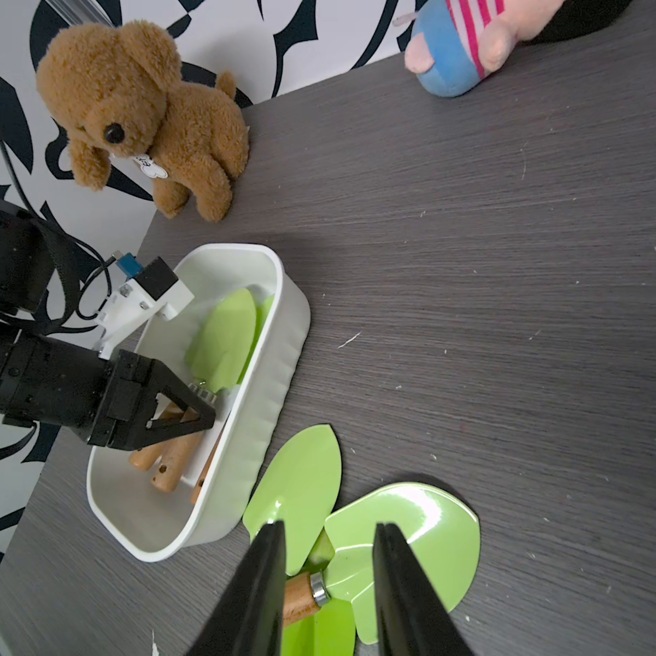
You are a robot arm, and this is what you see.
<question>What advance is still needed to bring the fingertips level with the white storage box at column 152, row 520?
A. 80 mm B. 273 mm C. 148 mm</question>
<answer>C. 148 mm</answer>
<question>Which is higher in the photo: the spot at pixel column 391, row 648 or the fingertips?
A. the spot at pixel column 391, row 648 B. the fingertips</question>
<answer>B. the fingertips</answer>
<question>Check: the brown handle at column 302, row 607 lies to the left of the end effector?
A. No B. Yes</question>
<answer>B. Yes</answer>
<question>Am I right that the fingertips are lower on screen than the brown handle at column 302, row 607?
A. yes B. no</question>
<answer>B. no</answer>
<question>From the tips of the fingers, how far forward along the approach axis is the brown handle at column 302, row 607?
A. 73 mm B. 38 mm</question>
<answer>A. 73 mm</answer>
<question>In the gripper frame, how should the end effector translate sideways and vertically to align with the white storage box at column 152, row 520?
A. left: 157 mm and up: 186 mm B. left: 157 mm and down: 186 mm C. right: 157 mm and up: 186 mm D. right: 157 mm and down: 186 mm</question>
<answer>B. left: 157 mm and down: 186 mm</answer>
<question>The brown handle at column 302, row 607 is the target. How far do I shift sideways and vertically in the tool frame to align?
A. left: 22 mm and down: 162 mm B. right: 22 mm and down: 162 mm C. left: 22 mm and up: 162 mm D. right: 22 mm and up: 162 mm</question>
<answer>A. left: 22 mm and down: 162 mm</answer>
